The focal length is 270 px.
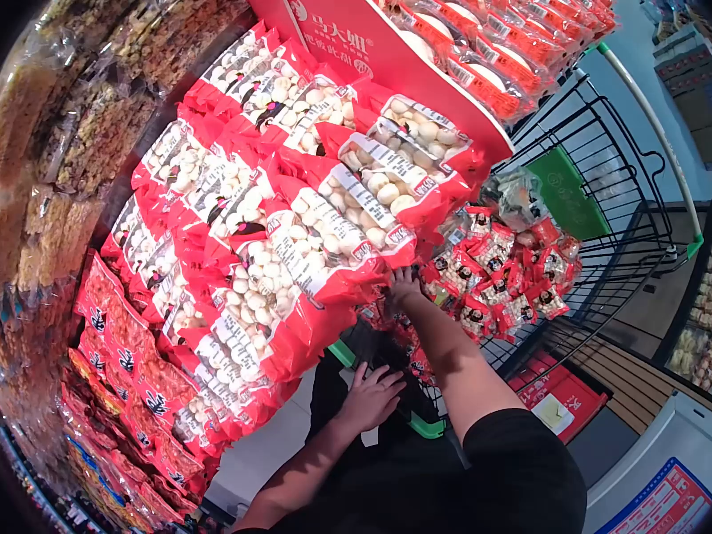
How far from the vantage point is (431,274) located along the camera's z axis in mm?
680

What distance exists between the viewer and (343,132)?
6.62 inches

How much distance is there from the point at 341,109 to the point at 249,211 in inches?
4.26

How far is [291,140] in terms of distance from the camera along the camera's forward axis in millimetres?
181

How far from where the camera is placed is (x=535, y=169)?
56.1 cm

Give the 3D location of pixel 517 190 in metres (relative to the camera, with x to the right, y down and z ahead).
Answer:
(0.403, -0.193, 0.581)

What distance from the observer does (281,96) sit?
192 millimetres

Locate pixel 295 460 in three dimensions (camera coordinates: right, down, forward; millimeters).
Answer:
(-114, 346, 389)

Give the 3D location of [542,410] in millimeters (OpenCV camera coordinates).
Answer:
(721, 571, 774)

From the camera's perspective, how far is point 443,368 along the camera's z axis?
0.389 m

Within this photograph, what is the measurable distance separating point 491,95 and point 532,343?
131.9 centimetres

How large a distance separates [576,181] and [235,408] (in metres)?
0.763

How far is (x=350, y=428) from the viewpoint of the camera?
0.438 metres

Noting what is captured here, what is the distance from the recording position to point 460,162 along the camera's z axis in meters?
0.153

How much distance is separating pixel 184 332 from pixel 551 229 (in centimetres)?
75.6

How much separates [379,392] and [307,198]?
427 millimetres

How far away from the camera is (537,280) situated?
1.909ft
